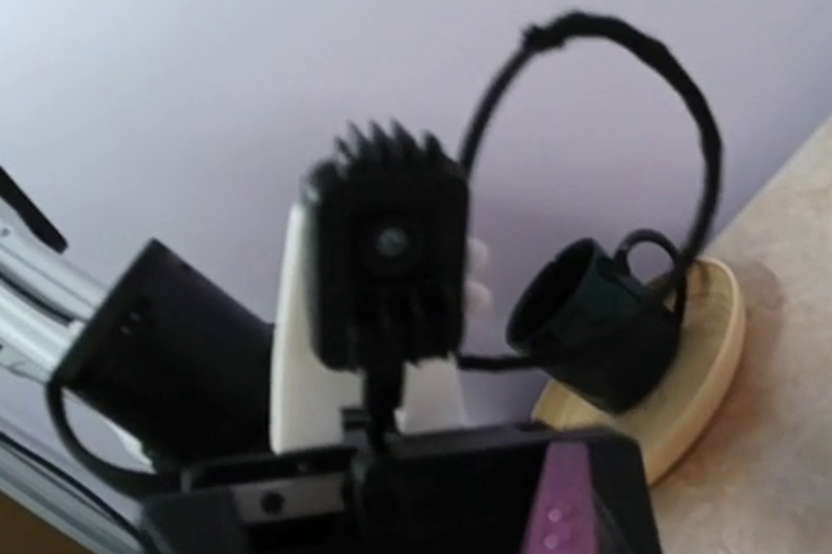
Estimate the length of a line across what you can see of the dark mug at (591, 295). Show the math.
Real size ≈ 10.7 cm
Edge pixels: (546, 265), (674, 350)
Size in pixels = sqrt((674 - 546)^2 + (350 - 265)^2) = 154 px
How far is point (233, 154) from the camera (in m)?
0.687
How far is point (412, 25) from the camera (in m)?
0.665
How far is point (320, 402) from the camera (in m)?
0.270
